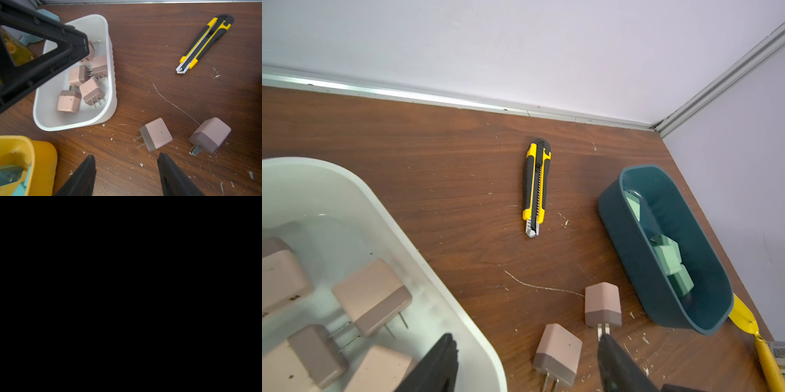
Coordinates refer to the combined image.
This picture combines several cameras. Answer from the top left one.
Query: How far across, left or right, is the white tray at (111, 95) from the jaws? No need to be exact. Reply in plain English.
Result: Measured sideways from the fingers, the position of the white tray at (111, 95) is 2 cm left.
Query: remaining gripper advance to the white tray at (111, 95)? No need to be exact. Reply in plain English.
Result: Measured along the approach axis, the fingertips are short of the white tray at (111, 95) by 12 cm.
